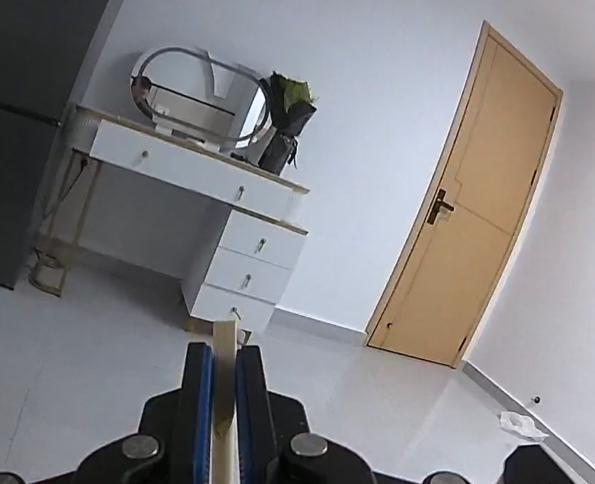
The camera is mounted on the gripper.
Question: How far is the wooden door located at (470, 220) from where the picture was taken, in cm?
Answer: Around 272.7 centimeters

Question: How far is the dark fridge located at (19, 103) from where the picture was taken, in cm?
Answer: Around 122.1 centimeters

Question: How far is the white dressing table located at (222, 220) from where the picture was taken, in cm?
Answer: Around 173.7 centimeters

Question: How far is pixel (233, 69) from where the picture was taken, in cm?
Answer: Around 192.1 centimeters

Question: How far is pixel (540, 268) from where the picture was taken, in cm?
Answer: Around 275.3 centimeters

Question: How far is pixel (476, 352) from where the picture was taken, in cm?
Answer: Around 303.4 centimeters

